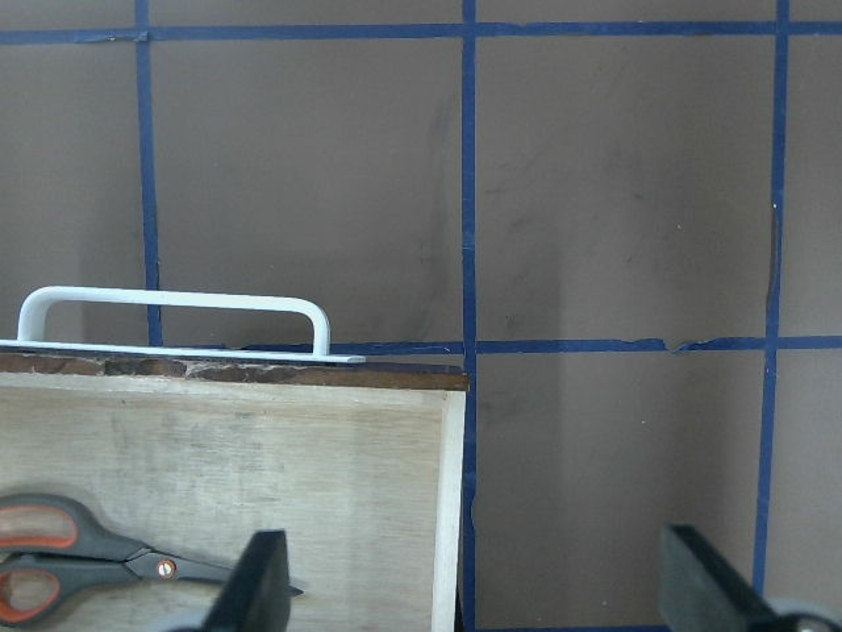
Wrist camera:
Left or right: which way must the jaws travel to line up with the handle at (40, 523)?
Left.

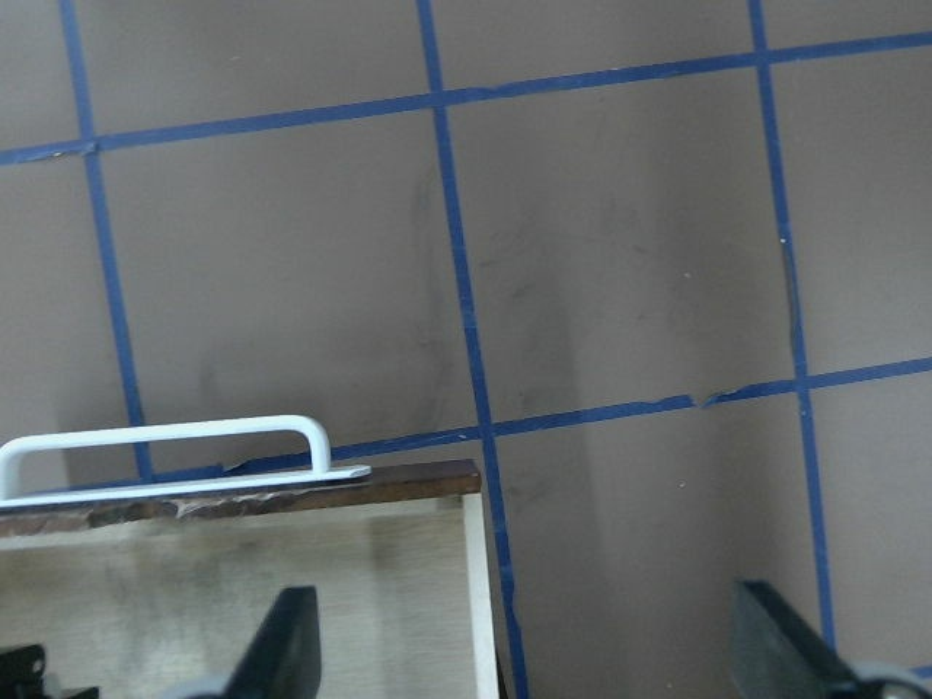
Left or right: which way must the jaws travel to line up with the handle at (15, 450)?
Left.

